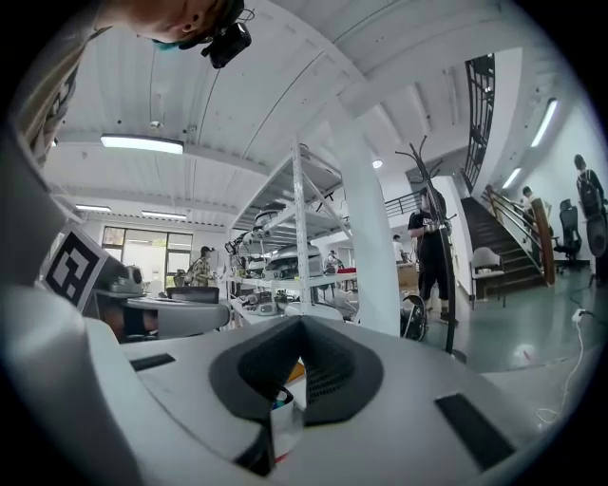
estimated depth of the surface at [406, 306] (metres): 1.0
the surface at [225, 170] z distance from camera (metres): 2.1
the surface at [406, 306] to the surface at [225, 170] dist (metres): 3.0
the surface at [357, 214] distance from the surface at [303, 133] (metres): 1.3
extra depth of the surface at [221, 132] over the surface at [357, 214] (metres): 0.4
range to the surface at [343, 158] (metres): 1.0
